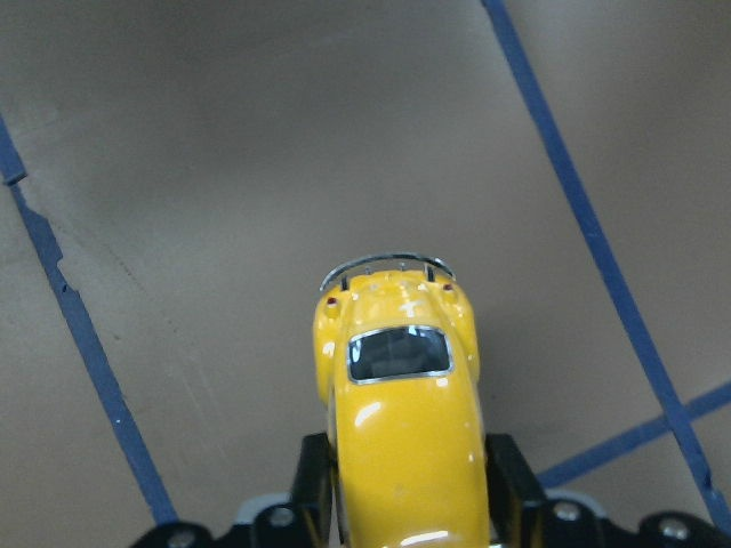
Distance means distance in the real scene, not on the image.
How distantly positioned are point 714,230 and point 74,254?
30.6 centimetres

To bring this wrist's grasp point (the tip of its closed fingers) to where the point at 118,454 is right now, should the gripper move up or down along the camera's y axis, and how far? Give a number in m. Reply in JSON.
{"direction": "down", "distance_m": 0.025}

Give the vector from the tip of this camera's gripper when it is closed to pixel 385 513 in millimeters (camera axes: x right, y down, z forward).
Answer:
(-7, 1, -30)

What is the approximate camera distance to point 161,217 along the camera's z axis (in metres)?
0.246

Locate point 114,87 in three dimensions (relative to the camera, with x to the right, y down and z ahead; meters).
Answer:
(-0.118, -0.087, 0.247)

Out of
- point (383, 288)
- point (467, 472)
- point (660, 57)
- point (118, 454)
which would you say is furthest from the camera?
point (660, 57)

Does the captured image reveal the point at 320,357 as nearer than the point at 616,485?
Yes

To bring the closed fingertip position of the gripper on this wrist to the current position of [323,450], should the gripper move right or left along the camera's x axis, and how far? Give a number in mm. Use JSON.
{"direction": "left", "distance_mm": 24}

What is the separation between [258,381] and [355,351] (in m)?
0.118

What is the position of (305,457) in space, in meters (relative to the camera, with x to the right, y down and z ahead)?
(-0.017, 0.049, 0.142)

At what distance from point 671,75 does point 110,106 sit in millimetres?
272

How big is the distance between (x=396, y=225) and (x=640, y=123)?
131mm

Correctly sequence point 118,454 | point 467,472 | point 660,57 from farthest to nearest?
1. point 660,57
2. point 118,454
3. point 467,472

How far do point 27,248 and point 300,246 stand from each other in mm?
125

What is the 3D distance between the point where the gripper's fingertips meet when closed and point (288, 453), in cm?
10.1

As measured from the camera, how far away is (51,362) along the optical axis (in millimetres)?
241

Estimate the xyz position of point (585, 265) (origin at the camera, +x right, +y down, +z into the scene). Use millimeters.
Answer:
(105, -4, 256)

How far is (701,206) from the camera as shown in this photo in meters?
0.260

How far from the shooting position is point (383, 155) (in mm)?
253

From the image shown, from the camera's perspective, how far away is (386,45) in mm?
255

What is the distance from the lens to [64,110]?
24.6cm

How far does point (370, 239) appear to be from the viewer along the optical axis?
25.1 centimetres

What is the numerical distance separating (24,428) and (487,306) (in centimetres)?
22.0

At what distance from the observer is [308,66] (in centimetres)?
25.3

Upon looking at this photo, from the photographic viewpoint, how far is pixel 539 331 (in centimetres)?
25.3

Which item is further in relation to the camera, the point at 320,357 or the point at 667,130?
the point at 667,130
